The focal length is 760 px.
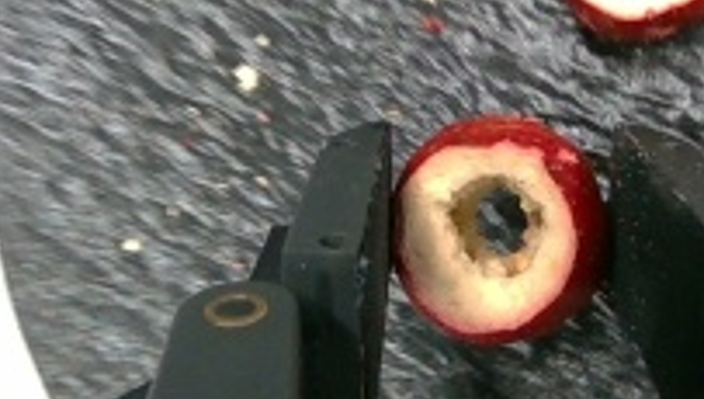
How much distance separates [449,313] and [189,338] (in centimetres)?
4.0

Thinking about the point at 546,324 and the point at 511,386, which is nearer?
the point at 546,324

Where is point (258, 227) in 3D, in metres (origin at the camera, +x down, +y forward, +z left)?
(0.005, 0.148, 0.017)

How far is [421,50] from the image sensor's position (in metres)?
0.14

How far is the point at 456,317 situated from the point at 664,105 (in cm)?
5.5

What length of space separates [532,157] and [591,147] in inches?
1.57

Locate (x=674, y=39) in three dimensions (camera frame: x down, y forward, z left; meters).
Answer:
(-0.026, 0.118, -0.054)

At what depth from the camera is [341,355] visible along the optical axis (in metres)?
0.07

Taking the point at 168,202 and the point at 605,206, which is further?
the point at 168,202

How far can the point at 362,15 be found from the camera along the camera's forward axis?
0.462 feet

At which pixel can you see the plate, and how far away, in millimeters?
(220, 19), 151 millimeters

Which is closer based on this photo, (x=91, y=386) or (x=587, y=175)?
(x=587, y=175)

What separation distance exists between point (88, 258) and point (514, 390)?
0.08 metres

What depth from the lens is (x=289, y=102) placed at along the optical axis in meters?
0.15

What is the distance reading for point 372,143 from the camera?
94mm

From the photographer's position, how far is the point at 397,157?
13.8 centimetres

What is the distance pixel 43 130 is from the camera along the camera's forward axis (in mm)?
156

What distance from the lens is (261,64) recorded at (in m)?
0.15
